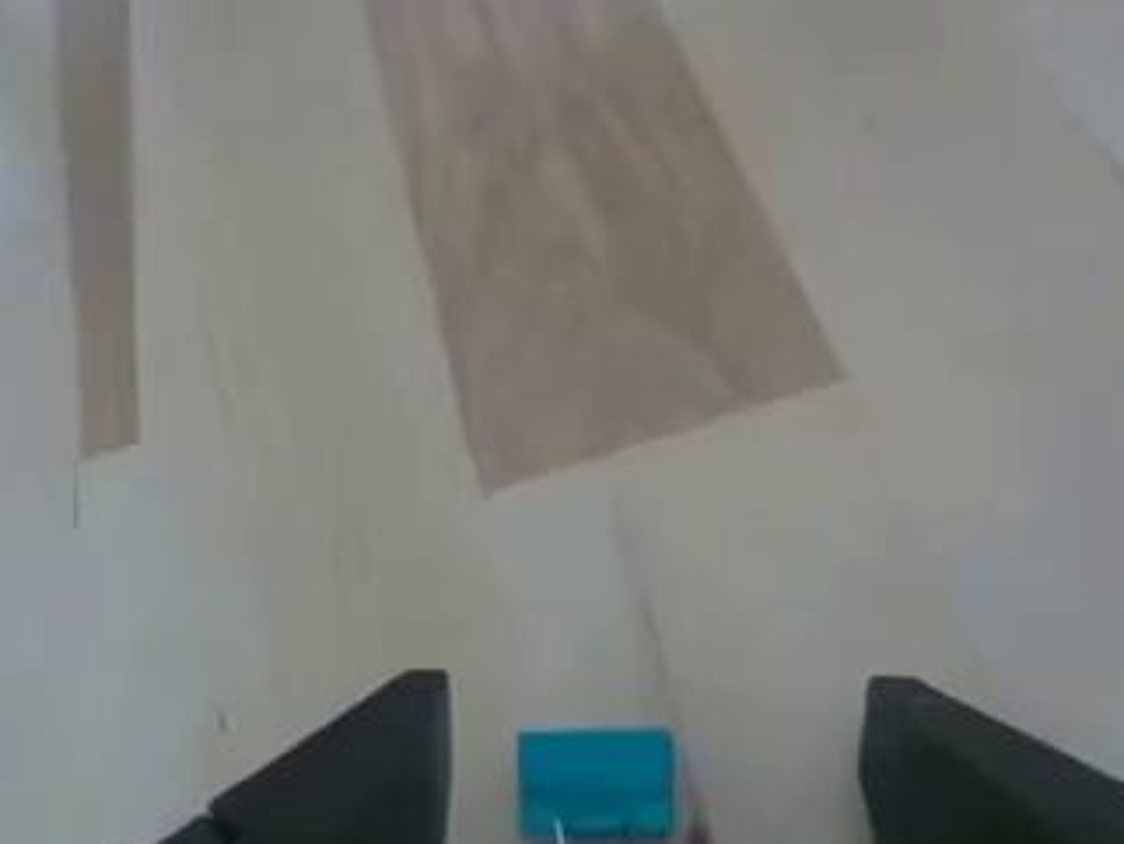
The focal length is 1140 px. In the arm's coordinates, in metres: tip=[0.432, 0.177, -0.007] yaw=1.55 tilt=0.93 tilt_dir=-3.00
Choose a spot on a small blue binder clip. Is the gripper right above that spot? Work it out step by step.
Small blue binder clip: at (593, 786)
Going straight down, the gripper lands at: (670, 735)
Offset right in the picture ~ -0.008 m
Offset up in the picture ~ -0.005 m
Picture right, in the arm's axes = (cos(yaw), sin(yaw)) = (cos(1.55), sin(1.55)) = (0.021, 1.000)
Picture up, in the arm's axes = (-sin(yaw), cos(yaw)) = (-1.000, 0.021)
Move = offset right * picture right + offset up * picture up = -0.008 * (0.021, 1.000) + (-0.005) * (-1.000, 0.021) = (0.005, -0.008) m
New position = tip + move = (0.432, 0.177) + (0.005, -0.008) = (0.437, 0.169) m
Length of the move = sqrt(0.005**2 + (-0.008)**2) = 0.009 m
Lined up (within 0.02 m)? 0.009 < 0.02, so yes
